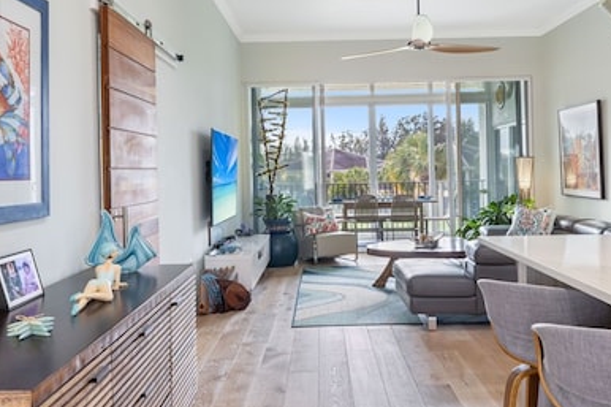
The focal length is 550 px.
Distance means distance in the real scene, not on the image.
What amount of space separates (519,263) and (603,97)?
432 centimetres

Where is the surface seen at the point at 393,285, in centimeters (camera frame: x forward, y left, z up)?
(566, -89, -83)

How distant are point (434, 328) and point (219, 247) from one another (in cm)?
218

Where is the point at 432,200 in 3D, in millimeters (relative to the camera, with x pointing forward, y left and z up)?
(7772, -1792, 52)

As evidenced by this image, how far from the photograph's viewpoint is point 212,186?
484cm

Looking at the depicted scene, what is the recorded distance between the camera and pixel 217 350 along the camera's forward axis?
12.3 ft

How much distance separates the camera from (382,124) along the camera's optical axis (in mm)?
7815

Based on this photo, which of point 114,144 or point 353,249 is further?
point 353,249

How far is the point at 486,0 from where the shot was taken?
5.84m

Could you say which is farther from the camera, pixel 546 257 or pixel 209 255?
pixel 209 255

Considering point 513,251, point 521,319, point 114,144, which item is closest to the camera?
point 521,319

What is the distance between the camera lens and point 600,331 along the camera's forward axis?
4.47ft

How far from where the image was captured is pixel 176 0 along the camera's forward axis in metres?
4.05

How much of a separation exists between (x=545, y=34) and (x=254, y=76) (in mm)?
3813

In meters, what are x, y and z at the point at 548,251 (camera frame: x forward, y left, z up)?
(2.18, -0.96, -0.19)

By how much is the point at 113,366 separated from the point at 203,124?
3599 mm

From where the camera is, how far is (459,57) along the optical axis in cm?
715

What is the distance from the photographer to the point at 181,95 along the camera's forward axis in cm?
423

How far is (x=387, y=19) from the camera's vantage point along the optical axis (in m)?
6.43

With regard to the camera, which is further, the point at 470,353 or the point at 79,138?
the point at 470,353

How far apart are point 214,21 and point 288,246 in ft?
9.45

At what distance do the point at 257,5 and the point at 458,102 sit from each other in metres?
3.16

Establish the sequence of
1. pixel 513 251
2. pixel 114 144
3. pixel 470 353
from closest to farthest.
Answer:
1. pixel 513 251
2. pixel 114 144
3. pixel 470 353
